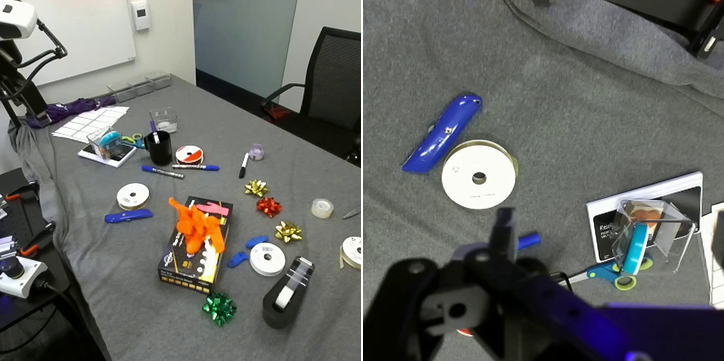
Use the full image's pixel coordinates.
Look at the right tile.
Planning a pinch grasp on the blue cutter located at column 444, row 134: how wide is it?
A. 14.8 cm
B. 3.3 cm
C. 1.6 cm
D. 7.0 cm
B
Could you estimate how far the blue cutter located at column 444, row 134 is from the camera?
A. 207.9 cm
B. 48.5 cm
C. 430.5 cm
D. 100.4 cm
B
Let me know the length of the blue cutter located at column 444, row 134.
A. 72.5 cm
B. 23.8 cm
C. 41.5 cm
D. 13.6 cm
D
